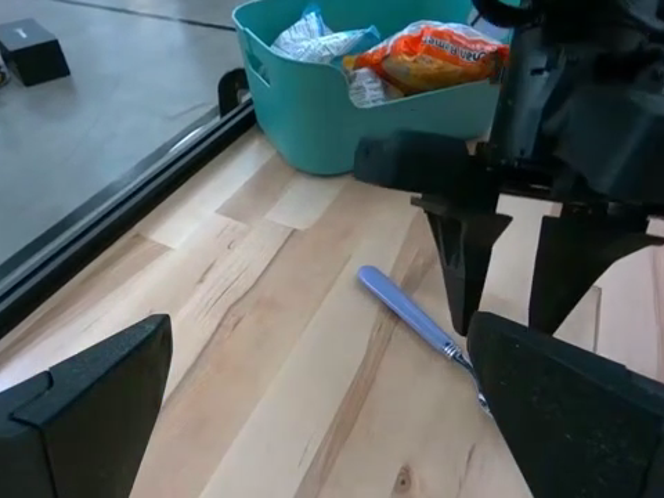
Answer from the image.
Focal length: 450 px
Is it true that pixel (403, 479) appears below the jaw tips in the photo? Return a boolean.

True.

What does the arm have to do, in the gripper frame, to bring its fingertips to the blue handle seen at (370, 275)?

Right by 2.2 inches, down by 2.9 inches and forward by 8.3 inches.

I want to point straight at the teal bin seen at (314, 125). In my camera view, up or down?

Up.

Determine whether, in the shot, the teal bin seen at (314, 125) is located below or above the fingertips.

Above.

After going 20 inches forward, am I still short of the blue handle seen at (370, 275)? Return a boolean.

False

